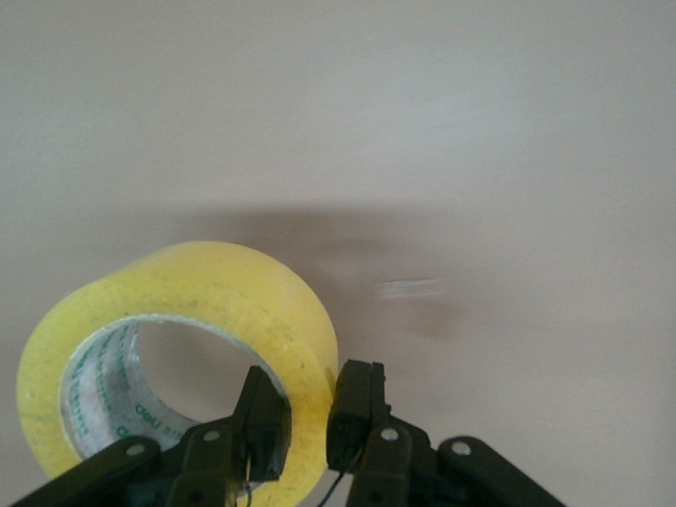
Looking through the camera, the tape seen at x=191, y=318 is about 13.2 centimeters away.
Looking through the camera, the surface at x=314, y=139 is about 24.3 centimeters away.
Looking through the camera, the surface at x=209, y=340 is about 27.1 centimeters away.
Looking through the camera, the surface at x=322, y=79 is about 23.5 centimeters away.
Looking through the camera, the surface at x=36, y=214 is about 25.8 centimeters away.
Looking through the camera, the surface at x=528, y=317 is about 26.0 centimeters away.
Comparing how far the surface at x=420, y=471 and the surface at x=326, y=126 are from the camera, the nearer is the surface at x=420, y=471.
